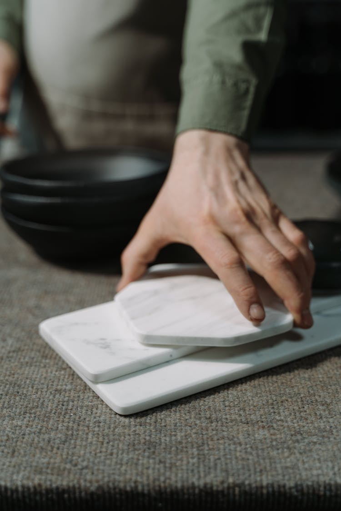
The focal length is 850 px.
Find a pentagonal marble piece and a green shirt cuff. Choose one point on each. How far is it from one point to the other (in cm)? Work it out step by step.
Pentagonal marble piece: pixel (196, 313), depth ≈ 80.3 cm
Green shirt cuff: pixel (221, 106), depth ≈ 92.4 cm
Difference in the image plane ≈ 21.8 cm
Depth difference = 92.4 − 80.3 = 12.1 cm
Straight-line distance = √(difference in the image plane² + depth difference²) = √(21.8² + 12.1²) = 24.9 cm
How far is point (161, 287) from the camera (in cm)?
86.3
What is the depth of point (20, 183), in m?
0.96
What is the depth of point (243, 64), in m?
0.94
